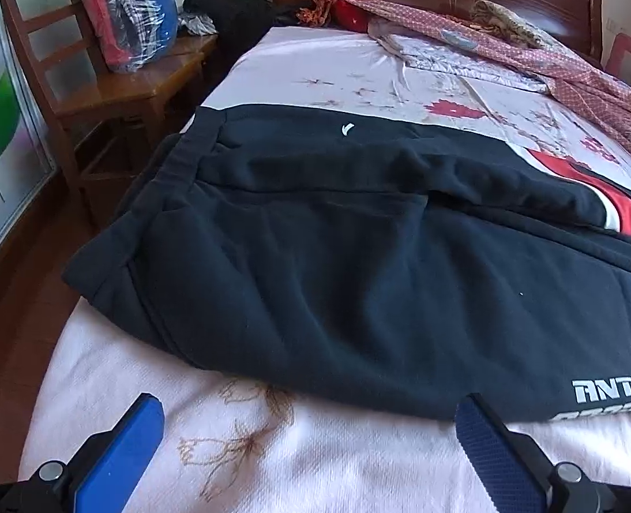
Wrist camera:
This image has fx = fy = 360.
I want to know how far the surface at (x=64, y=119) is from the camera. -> Looks like 0.694m.
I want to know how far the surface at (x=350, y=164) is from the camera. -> Looks like 0.295m.
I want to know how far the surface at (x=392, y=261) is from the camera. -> Looks like 0.240m.
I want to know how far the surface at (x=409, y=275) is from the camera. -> Looks like 0.243m.
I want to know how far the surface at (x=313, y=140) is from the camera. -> Looks like 0.347m.
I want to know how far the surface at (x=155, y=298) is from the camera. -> Looks like 0.206m.
